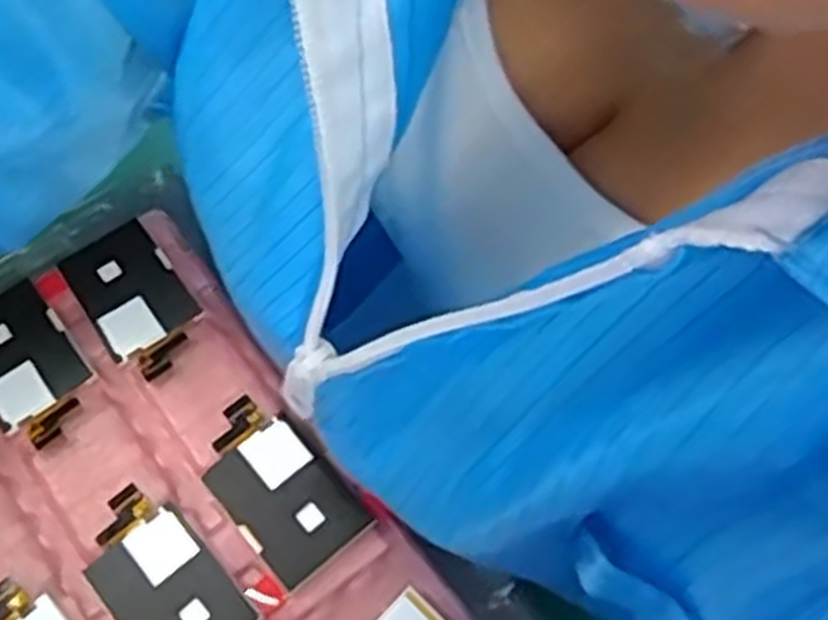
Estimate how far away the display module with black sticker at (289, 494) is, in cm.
31.4
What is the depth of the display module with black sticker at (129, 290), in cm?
34.8
